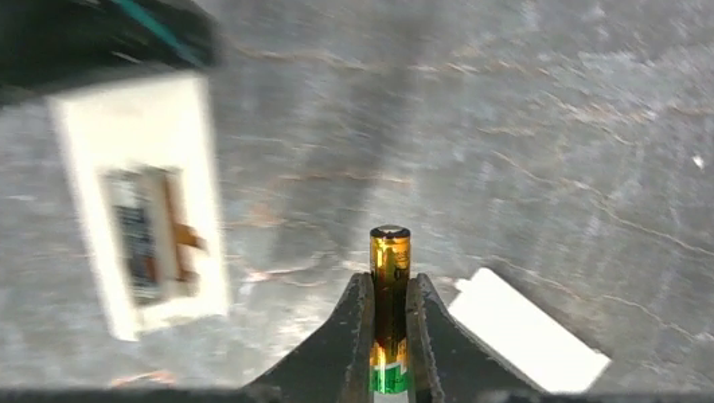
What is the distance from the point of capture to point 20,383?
28.7 centimetres

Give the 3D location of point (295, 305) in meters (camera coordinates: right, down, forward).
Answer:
(-0.026, 0.045, 0.253)

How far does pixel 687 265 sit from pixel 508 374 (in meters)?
0.168

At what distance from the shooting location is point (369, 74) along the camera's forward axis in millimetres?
250

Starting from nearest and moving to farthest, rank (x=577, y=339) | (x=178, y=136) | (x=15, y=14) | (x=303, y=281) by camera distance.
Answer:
(x=15, y=14) → (x=178, y=136) → (x=577, y=339) → (x=303, y=281)

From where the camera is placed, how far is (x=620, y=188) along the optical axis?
22.2 centimetres

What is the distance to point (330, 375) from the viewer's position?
0.084 meters

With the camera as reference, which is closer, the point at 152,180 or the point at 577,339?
the point at 152,180

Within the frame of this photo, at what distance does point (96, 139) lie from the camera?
0.497ft

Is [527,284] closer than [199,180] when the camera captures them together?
No

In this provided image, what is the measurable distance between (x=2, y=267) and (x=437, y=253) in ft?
0.698

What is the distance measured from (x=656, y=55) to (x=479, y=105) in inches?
2.81

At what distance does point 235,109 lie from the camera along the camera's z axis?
26.5 centimetres

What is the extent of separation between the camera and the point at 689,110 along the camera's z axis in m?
0.216

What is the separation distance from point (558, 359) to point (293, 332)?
11.1 cm

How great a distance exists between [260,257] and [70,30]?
5.64 inches

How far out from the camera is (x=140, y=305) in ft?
0.586

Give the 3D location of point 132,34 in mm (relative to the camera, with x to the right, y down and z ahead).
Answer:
(-51, -38, 137)

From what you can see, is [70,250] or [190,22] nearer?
[190,22]

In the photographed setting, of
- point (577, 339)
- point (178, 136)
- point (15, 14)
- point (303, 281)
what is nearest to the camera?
point (15, 14)

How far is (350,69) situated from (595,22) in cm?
10.2

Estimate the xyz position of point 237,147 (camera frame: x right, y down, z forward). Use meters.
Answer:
(-0.052, -0.024, 0.264)

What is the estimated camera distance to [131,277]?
17.4cm
